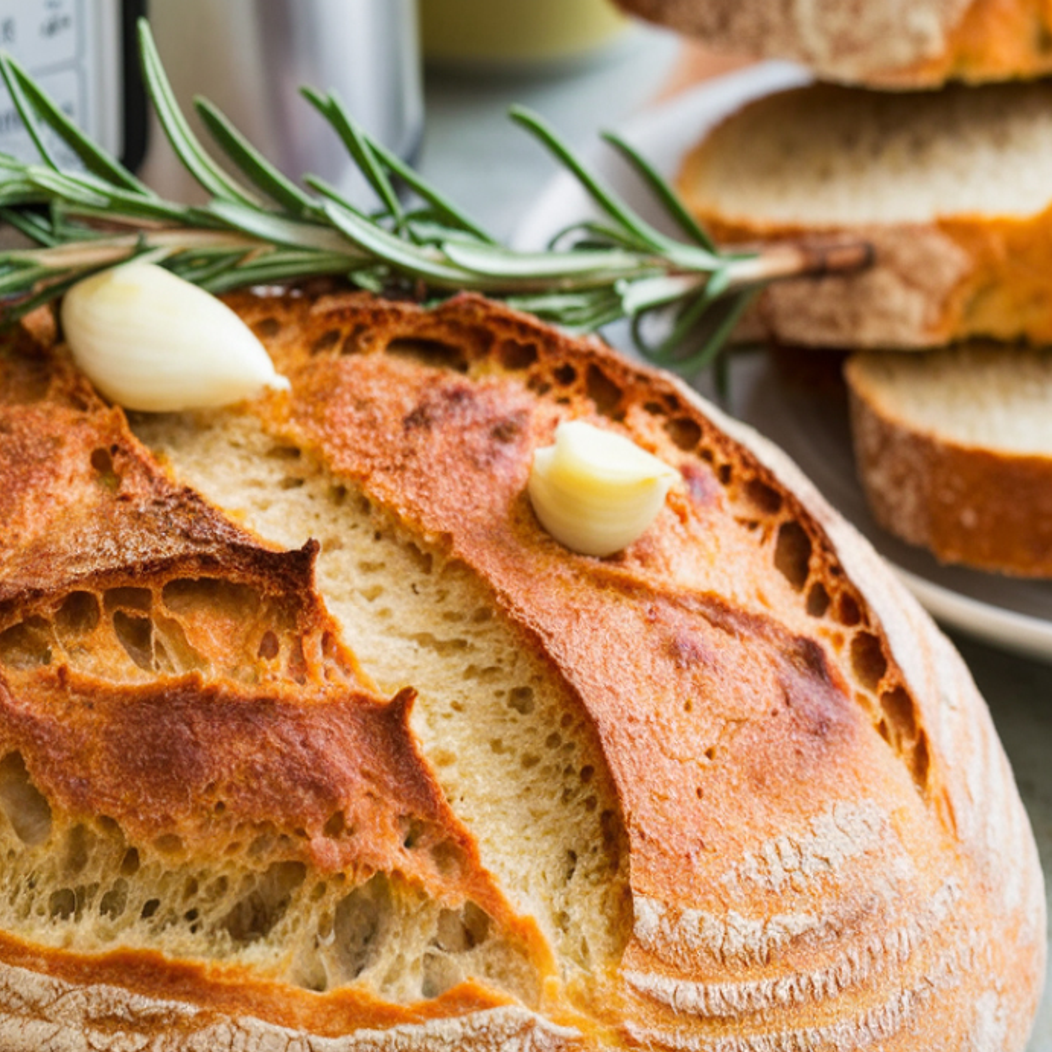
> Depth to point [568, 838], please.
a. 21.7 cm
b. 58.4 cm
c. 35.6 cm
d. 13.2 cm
c
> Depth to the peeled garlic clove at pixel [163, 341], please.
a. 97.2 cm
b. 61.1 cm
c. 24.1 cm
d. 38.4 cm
d
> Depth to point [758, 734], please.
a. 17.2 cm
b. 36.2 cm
b
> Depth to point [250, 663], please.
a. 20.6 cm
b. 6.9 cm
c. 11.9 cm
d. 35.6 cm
d
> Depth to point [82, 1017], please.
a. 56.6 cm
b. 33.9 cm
b
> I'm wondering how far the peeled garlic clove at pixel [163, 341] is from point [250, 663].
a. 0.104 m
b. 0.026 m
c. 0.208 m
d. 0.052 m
d
